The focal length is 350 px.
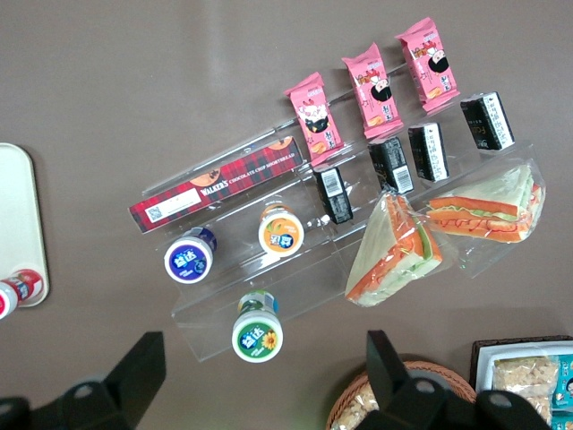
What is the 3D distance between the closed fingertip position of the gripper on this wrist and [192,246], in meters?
0.274

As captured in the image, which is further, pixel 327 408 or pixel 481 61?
pixel 327 408

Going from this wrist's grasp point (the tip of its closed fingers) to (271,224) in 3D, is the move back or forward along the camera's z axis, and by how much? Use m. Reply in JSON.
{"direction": "forward", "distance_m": 0.256}

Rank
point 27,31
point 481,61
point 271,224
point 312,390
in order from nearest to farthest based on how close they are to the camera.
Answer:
1. point 271,224
2. point 27,31
3. point 481,61
4. point 312,390

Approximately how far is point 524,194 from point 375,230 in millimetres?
167

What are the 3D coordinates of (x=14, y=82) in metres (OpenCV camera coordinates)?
(-0.416, -0.200, 0.516)

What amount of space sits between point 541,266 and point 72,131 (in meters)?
0.844

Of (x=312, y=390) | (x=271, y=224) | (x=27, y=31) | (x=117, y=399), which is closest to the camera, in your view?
(x=117, y=399)

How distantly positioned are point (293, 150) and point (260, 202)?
0.126m

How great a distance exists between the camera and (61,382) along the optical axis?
23.83 inches

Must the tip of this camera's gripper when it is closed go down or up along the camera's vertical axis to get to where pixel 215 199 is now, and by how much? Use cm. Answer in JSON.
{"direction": "up", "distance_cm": 7.5}

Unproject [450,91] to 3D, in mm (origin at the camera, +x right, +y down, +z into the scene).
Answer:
(240, -186, 514)

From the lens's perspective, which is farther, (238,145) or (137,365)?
(238,145)

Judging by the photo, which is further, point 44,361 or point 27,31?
point 44,361

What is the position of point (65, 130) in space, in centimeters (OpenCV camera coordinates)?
(-35.0, -13.3, 53.3)

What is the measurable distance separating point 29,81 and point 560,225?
3.021 feet

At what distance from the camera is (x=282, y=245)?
417 millimetres

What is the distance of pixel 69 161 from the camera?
54.1cm

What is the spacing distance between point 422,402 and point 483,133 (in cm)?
46.3

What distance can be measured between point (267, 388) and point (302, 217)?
0.332 metres

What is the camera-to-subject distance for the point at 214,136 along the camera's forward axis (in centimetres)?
55.1

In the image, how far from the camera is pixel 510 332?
0.655 m

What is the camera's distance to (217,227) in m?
0.565

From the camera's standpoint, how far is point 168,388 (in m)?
0.623

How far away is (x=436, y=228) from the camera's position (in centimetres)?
43.6

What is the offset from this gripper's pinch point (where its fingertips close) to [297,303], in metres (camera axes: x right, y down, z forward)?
(0.022, 0.101, 0.452)

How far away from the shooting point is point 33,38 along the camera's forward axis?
50.7 cm
